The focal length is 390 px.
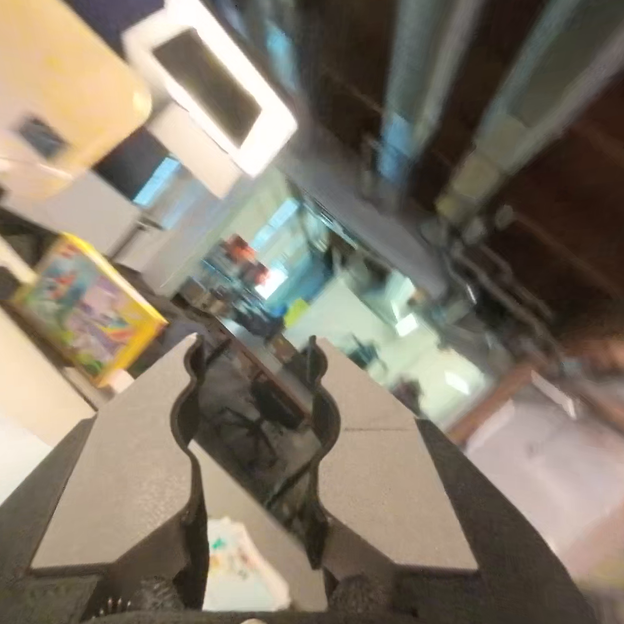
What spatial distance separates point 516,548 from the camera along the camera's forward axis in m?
0.065

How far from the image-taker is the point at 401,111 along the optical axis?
11.119ft

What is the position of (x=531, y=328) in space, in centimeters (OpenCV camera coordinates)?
(263.0, 29.7, 527.3)

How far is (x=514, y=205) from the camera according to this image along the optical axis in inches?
161.27

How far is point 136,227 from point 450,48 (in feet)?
8.216

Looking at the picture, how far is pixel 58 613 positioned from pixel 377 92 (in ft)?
15.683

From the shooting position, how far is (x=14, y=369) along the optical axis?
43.2cm

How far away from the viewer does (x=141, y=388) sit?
0.097 metres

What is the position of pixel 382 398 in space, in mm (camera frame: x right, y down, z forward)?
(17, 23, 102)

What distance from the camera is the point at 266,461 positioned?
304.4cm

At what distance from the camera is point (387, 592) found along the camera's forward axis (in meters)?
0.060

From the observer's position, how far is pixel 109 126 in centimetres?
55.0

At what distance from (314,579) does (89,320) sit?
0.527m

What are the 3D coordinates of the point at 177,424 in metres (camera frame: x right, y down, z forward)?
(-0.033, 0.028, 0.088)

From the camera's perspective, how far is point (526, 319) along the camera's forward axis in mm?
4820

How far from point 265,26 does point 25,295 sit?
444.5cm
